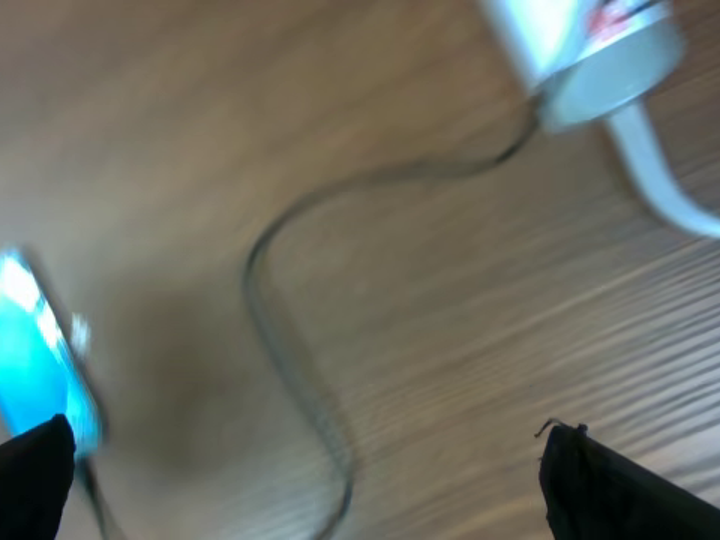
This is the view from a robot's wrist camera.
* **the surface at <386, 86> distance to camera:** 307mm
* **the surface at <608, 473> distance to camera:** 80mm
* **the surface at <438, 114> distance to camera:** 307mm
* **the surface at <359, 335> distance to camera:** 319mm
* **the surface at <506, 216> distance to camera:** 310mm
